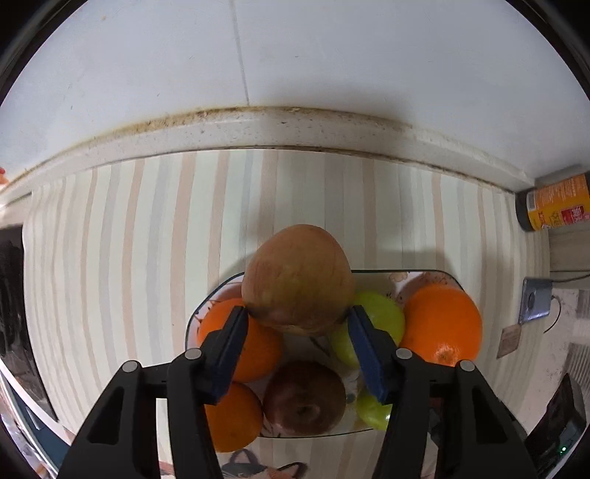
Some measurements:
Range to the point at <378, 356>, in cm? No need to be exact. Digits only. 8
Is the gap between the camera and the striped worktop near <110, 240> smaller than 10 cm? no
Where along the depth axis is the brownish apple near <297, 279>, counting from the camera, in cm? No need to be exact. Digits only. 10
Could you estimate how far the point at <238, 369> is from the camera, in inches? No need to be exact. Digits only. 5
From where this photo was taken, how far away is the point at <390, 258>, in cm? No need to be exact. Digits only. 20
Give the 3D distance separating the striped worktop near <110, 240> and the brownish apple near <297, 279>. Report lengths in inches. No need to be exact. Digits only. 9
